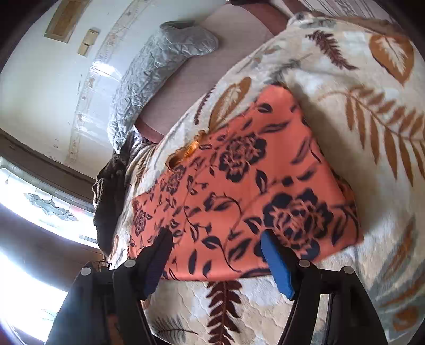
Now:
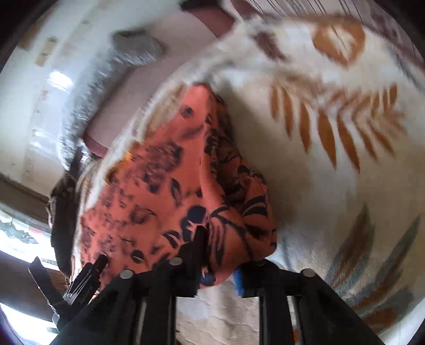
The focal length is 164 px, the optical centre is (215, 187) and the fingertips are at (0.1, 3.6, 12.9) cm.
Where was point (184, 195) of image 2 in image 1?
[270, 184]
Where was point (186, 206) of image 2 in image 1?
[271, 193]
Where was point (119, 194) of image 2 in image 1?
[186, 181]
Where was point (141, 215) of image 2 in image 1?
[219, 202]
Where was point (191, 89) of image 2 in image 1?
[268, 87]
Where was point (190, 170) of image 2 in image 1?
[276, 162]
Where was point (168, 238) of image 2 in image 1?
[248, 224]
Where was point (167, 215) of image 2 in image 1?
[250, 202]
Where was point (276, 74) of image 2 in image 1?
[345, 82]
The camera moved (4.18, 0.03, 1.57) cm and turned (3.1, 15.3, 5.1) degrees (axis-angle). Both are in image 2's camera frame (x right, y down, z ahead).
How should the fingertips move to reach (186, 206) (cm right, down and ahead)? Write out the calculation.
In image 1: (271, 193)
Lens distortion: too large to triangulate
Depth ~ 13.9 cm
Right of the camera = (x - centre x) * depth / focal length = (186 - 215) * 13.9 / 164 = -2.5 cm
Down from the camera = (y - centre y) * depth / focal length = (206 - 187) * 13.9 / 164 = 1.6 cm
From the fingertips = (right, down, depth) - fingertips = (-2.5, 1.6, 13.9) - (0.1, 3.6, 12.9) = (-2.6, -2.0, 1.0) cm
Would closing now pinch that exact spot? maybe
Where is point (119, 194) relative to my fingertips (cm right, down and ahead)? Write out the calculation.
In image 1: (186, 181)
Lens distortion: too large to triangulate
Depth ~ 24.8 cm
Right of the camera ~ -16.6 cm
Down from the camera ~ 1.3 cm
From the fingertips = (right, down, depth) - fingertips = (-16.6, 1.3, 24.8) - (0.1, 3.6, 12.9) = (-16.7, -2.3, 11.9) cm
Would closing now pinch that exact spot? no
